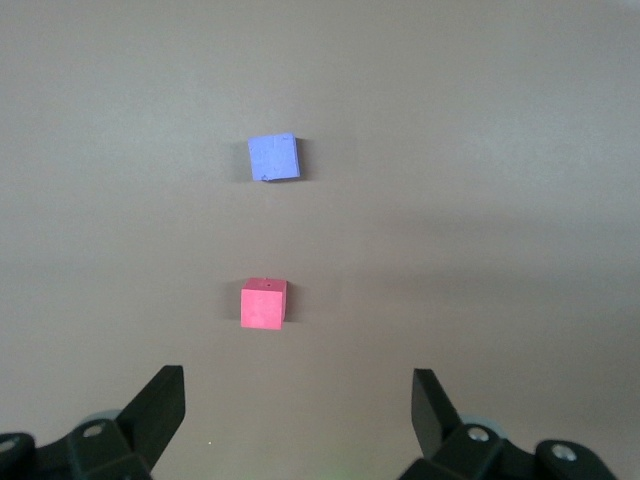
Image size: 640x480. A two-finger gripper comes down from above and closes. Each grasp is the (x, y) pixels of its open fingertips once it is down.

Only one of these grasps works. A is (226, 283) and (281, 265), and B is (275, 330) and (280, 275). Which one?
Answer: B

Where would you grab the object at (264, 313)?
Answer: [[238, 301], [291, 303]]

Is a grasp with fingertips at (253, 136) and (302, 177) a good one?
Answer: Yes

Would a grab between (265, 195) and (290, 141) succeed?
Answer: No

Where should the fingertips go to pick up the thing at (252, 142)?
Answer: [[247, 161], [305, 155]]

